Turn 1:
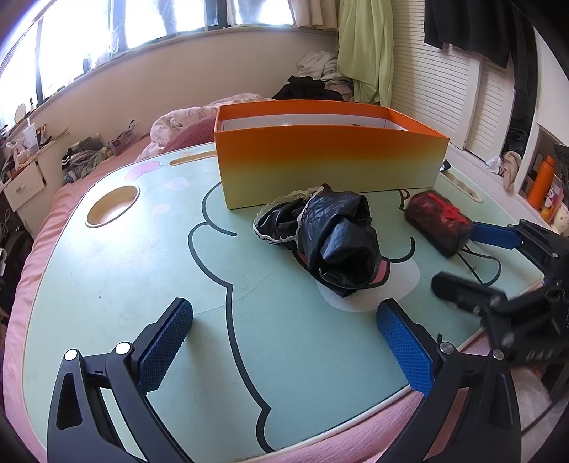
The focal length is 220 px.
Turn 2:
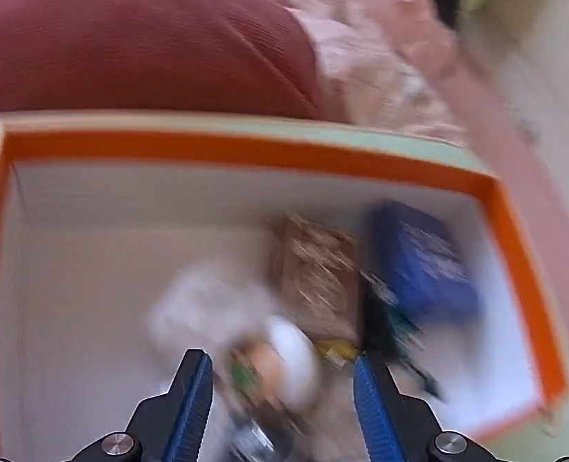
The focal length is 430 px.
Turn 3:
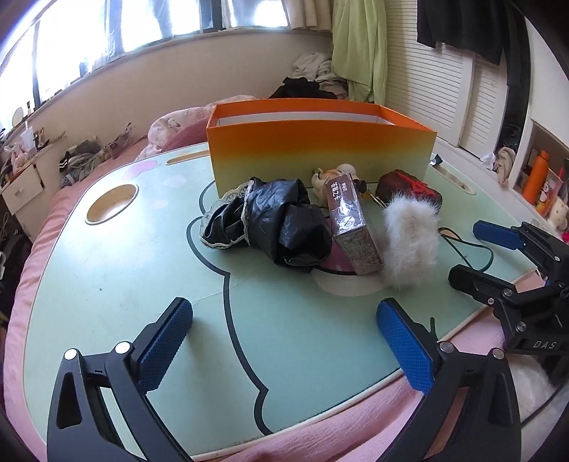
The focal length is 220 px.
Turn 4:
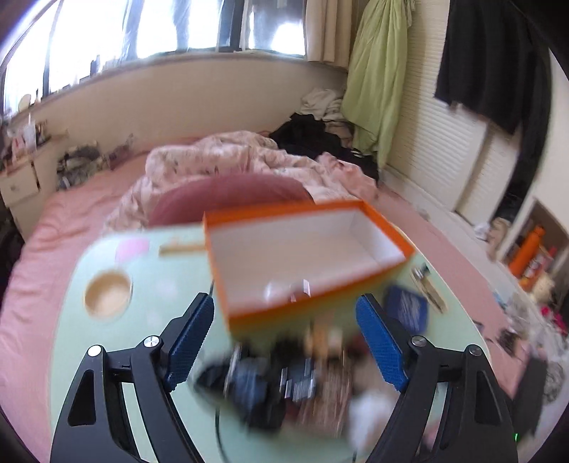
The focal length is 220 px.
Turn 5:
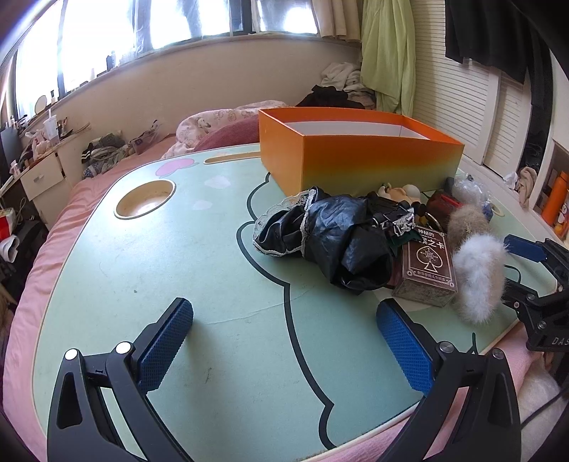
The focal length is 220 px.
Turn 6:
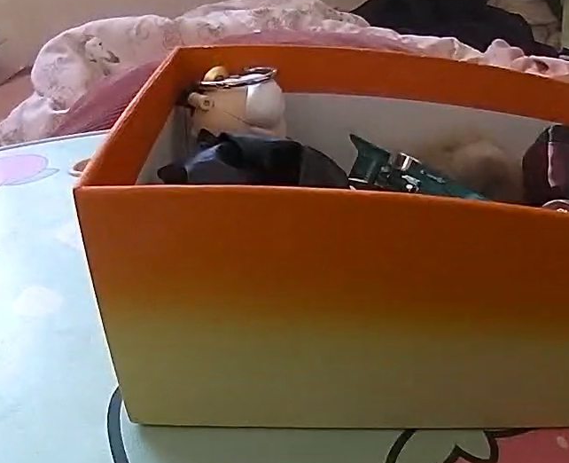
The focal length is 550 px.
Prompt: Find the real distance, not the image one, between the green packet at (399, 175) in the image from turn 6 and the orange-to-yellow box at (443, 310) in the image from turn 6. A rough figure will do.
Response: 0.08 metres.

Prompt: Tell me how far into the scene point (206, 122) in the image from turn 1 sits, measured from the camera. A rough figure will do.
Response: 0.33 metres.

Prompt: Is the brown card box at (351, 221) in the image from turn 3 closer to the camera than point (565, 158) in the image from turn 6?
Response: Yes.

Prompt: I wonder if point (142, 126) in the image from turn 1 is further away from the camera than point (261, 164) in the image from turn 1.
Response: Yes.

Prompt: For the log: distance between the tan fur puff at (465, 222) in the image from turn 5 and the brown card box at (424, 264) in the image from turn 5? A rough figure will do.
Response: 0.05 metres.

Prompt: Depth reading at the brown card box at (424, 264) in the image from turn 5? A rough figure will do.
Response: 0.11 metres.

